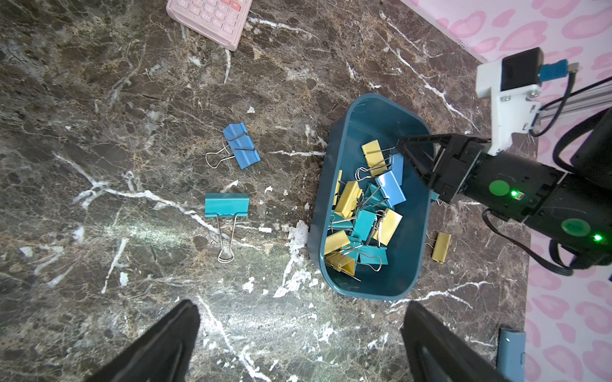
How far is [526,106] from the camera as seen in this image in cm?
20.1

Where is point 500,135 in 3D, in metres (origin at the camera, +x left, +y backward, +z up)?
(-0.199, -0.211, 0.051)

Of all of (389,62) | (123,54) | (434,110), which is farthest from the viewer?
(434,110)

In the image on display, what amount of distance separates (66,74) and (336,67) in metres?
0.326

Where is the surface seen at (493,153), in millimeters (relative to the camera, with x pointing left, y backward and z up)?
(-198, -217, 36)

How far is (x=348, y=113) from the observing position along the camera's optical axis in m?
0.264

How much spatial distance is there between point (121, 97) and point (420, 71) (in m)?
0.474

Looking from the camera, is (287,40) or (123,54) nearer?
(123,54)

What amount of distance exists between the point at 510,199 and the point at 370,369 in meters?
0.309

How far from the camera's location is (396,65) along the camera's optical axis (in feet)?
1.265

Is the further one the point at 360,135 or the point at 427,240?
the point at 427,240

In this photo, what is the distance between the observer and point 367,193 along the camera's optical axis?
344 millimetres

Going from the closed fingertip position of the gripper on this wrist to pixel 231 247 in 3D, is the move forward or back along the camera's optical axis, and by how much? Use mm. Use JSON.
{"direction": "forward", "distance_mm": 175}

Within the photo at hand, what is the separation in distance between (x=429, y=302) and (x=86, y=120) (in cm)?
56.2

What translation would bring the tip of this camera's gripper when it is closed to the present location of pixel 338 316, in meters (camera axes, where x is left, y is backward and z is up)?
(-0.061, -0.230, -0.128)

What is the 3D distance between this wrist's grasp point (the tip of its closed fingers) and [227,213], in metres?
0.192

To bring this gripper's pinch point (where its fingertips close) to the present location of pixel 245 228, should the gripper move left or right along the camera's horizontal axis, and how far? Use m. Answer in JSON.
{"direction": "left", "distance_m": 0.069}

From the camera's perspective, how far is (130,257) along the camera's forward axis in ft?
0.757

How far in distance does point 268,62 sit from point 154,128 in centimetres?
16.6

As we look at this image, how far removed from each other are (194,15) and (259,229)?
252 millimetres

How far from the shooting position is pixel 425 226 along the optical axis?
30.8 centimetres

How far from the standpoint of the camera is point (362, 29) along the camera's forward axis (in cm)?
36.0

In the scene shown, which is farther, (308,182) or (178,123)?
(308,182)

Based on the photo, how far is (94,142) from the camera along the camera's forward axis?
0.223 m

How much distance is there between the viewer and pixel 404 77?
392 mm

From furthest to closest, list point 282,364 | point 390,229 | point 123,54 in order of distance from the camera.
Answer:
point 390,229 > point 282,364 > point 123,54

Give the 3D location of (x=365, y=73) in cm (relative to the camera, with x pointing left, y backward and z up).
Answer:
(-11.3, -36.0, 18.5)
